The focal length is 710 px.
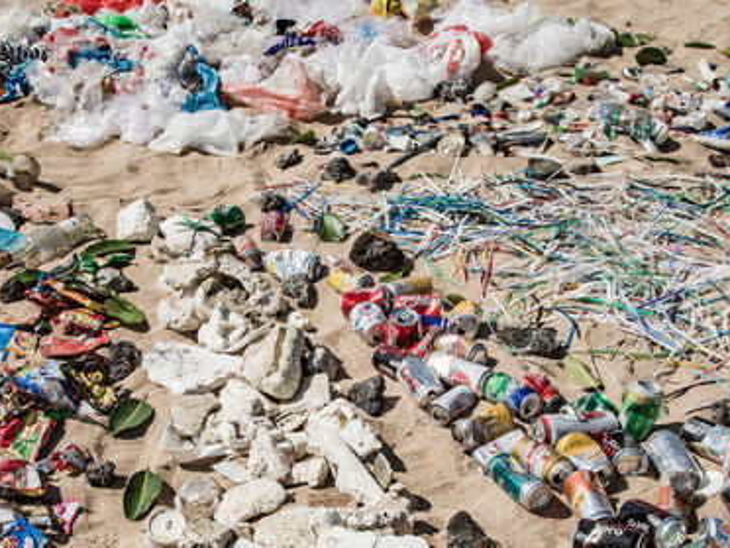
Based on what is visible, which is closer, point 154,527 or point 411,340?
point 154,527

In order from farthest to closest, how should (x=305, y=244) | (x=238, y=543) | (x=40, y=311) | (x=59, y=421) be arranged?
(x=305, y=244) > (x=40, y=311) > (x=59, y=421) > (x=238, y=543)

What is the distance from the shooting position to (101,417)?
2826 millimetres

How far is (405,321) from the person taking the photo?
316 centimetres

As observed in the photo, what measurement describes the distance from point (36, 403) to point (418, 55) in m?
3.94

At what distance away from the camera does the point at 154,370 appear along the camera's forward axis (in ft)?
9.92

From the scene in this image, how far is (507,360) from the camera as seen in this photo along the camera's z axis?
3198 millimetres

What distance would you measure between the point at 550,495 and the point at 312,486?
0.83 metres

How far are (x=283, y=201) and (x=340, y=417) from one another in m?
1.78

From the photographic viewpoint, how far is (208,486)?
251cm

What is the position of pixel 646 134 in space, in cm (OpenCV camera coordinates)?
(179, -89, 477)

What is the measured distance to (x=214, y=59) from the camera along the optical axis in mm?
5612

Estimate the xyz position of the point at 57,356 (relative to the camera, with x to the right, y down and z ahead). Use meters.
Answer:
(-1.38, 0.37, 3.06)

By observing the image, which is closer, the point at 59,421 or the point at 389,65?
the point at 59,421

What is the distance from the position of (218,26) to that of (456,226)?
3.23 meters

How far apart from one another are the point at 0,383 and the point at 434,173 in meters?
2.84

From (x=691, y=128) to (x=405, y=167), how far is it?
200 centimetres

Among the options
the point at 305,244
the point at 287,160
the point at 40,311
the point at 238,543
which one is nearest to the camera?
the point at 238,543

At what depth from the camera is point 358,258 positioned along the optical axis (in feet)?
12.3

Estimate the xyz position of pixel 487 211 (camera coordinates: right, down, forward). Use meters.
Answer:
(0.67, -0.35, 4.04)

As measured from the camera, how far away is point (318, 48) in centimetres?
566

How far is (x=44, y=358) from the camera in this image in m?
3.07

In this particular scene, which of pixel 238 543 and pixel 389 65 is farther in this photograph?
pixel 389 65
